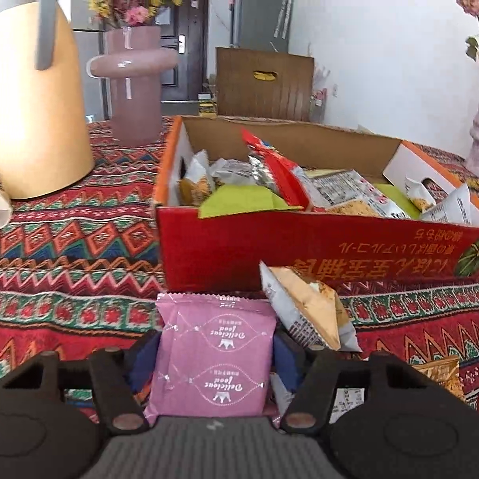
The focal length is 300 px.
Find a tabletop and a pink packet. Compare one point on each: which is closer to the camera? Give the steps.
Tabletop: pixel (21, 252), depth ~ 23.5 cm
Pink packet: pixel (214, 355), depth ~ 12.0 cm
Depths: 12.0 < 23.5
Closer: pink packet
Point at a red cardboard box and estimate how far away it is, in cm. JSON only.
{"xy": [297, 248], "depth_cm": 18.1}
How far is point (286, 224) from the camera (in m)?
0.17
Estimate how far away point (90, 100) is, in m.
2.51
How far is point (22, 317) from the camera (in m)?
0.18
